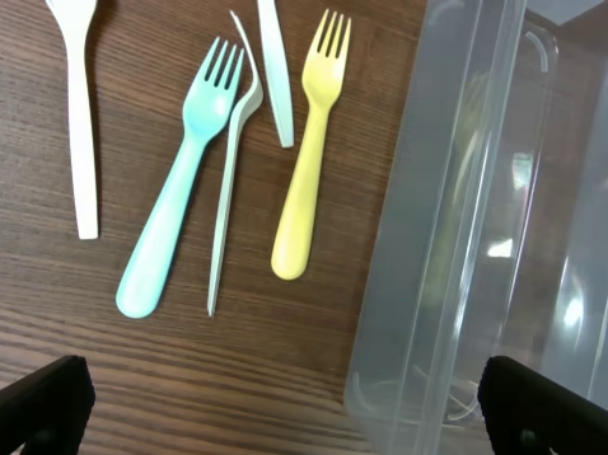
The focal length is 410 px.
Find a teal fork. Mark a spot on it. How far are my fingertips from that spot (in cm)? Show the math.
Where the fingertips would meet: pixel (284, 375), depth ≈ 9.5 cm
Teal fork: pixel (210, 95), depth ≈ 23.2 cm
Forward = object depth − fingertip depth = 23.2 − 9.5 = 13.7 cm
Right of the fingertips ≈ -4.3 cm
Down from the fingertips ≈ -10.9 cm
Total distance = √(forward² + right² + down²) = √(13.7² + (-4.3)² + (-10.9)²) = 18.0 cm
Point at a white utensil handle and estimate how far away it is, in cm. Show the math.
Location: (80, 129)
Opposite edges: (74, 48), (88, 238)
Apparent span = √((88 − 74)² + (238 − 48)²) = 191 px
Actual span ≈ 9.9 cm
Distance = focal length × actual span ÷ apparent span = 410 × 9.9 ÷ 191 = 21.3 cm
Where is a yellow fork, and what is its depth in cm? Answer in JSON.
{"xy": [323, 74], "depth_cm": 25.0}
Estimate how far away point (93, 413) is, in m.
0.22
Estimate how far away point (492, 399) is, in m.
0.09
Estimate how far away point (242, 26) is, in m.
0.24
